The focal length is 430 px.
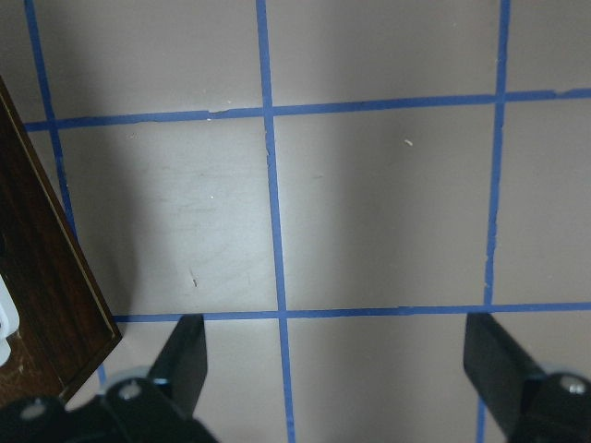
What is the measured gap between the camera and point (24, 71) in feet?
1.49

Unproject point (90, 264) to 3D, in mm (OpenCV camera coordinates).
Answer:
(-248, 52, 506)

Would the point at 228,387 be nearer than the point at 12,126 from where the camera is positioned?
No

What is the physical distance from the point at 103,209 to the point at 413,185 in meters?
0.35

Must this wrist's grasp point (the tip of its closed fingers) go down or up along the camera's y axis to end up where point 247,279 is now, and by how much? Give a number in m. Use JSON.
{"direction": "down", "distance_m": 0.030}

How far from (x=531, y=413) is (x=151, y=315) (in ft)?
1.62

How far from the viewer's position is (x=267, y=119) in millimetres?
455

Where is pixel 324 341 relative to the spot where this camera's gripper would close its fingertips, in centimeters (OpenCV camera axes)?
(1.5, 10.8, 36.1)

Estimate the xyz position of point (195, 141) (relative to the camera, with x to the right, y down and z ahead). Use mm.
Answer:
(-116, -84, 465)

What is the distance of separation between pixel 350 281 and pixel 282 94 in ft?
0.73

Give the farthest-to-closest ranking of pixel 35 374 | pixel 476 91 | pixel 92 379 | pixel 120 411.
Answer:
pixel 92 379 > pixel 476 91 > pixel 35 374 > pixel 120 411

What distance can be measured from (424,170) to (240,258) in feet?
0.74

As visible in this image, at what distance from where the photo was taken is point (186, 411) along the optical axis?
0.12 metres

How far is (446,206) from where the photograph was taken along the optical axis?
0.47m

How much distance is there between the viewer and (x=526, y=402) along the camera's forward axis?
10.6cm

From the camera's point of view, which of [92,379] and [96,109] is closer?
[96,109]

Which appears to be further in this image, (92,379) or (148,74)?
(92,379)

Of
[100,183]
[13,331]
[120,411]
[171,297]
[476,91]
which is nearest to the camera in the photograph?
[120,411]

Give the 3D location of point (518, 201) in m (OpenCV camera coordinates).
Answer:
(0.232, -0.020, 0.465)

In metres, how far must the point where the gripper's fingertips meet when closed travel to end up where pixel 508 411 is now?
0.06

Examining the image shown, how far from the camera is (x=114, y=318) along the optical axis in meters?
0.52

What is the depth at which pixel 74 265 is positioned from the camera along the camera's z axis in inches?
19.01

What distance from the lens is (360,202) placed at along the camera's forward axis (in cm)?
47.3

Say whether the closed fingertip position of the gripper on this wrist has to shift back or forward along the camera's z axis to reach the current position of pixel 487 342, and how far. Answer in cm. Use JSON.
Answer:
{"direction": "back", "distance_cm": 3.2}

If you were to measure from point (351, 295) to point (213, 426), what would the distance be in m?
0.26

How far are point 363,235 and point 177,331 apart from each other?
36.4 cm

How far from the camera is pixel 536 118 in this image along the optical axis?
1.449 feet
